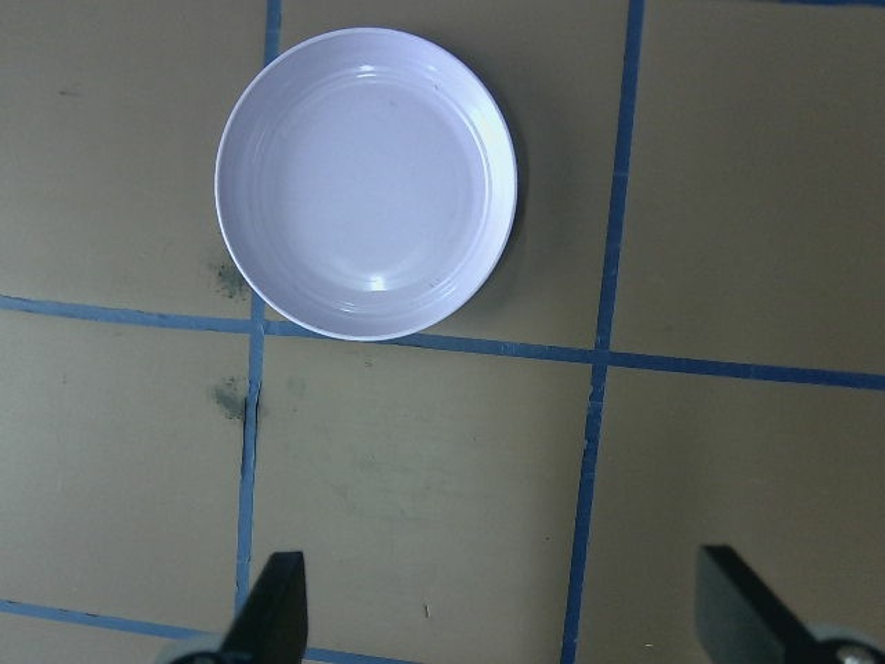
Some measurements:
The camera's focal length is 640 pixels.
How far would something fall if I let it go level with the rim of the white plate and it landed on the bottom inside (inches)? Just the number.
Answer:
0.9
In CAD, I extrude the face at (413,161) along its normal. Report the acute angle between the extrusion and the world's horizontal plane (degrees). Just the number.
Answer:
90
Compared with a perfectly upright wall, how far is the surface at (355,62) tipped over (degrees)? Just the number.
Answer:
51
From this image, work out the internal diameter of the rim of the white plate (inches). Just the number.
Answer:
7.4
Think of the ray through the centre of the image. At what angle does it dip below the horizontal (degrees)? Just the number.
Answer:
81
